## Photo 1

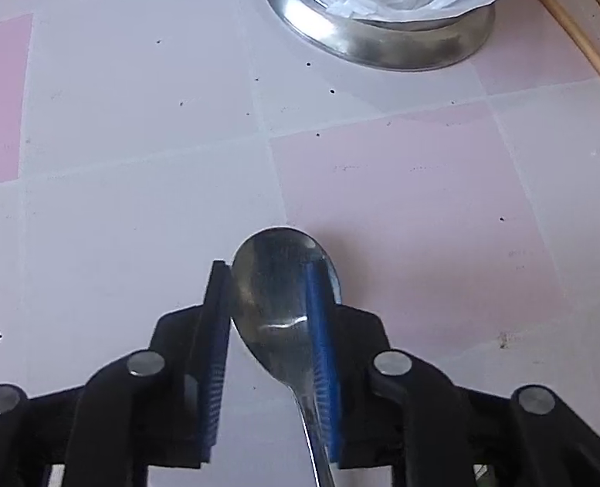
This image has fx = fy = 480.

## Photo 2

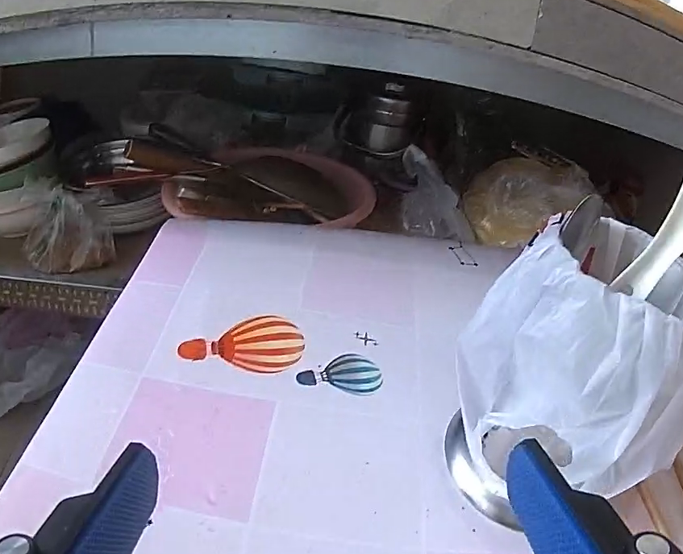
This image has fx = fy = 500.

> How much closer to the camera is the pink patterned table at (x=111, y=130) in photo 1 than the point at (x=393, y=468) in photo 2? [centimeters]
12.0
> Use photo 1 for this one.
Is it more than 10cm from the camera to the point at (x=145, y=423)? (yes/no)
no
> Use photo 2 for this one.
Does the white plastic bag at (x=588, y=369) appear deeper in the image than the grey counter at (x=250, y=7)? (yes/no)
no
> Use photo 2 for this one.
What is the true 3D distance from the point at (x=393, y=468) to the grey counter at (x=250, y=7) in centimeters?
33.9
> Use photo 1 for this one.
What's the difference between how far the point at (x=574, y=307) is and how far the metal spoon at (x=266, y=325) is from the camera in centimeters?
3.5
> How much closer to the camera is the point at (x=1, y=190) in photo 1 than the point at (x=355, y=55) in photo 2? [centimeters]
23.0
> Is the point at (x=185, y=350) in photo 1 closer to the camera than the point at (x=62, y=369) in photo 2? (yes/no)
yes
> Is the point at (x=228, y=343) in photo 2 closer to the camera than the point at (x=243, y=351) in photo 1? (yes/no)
no
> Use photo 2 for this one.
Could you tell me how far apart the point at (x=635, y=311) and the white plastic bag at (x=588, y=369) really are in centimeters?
3.3
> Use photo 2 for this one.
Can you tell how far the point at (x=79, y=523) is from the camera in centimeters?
7.3
